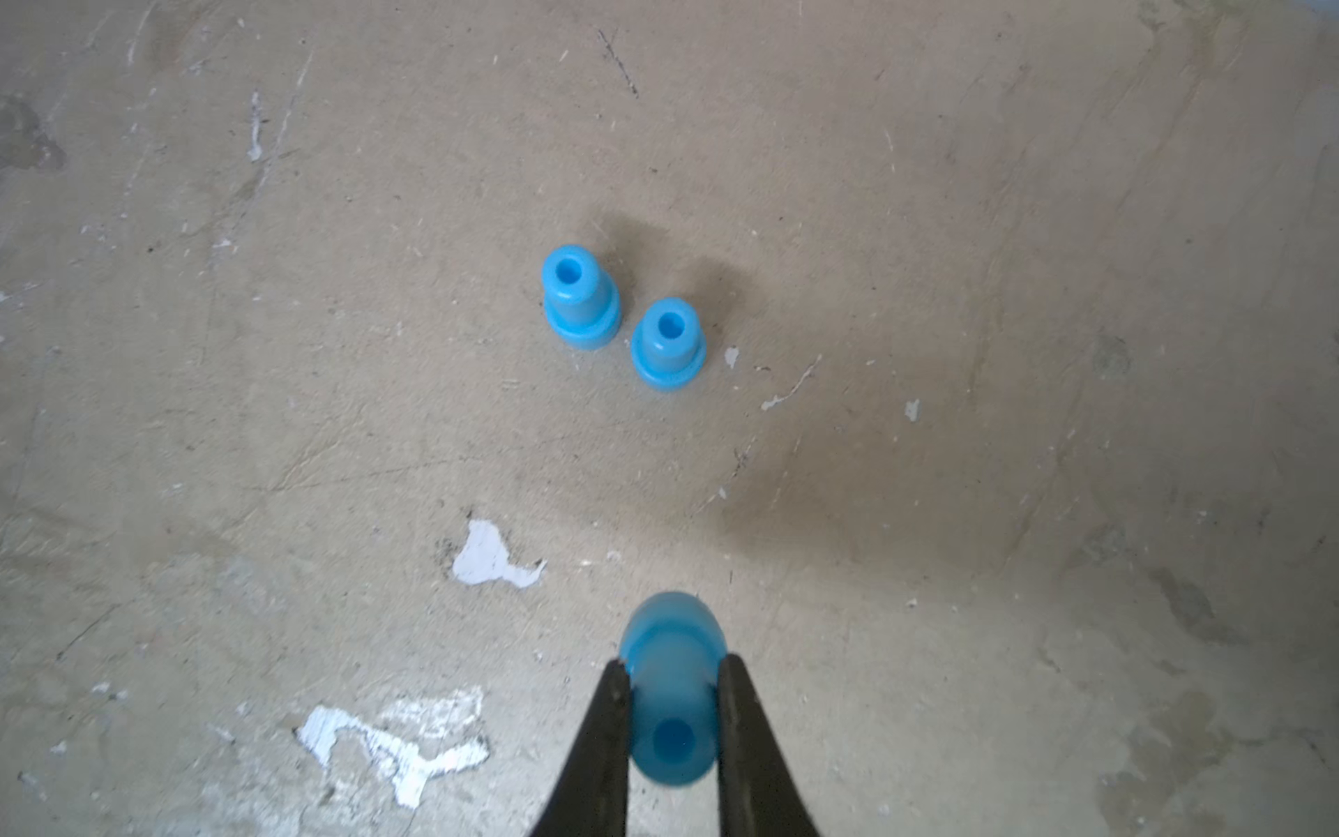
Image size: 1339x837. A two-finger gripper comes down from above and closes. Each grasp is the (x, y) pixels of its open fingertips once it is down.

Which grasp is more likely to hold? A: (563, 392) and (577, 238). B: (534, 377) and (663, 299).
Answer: A

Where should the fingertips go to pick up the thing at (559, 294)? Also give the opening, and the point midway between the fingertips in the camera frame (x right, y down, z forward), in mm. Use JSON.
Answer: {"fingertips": [[534, 389], [614, 227]], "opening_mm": 62, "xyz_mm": [-32, -36, 167]}

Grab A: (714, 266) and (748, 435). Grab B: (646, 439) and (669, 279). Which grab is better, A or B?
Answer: B

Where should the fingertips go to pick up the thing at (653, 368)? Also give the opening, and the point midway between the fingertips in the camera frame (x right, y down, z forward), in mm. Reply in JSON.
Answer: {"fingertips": [[656, 435], [676, 286]], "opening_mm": 51, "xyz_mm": [0, -19, 166]}

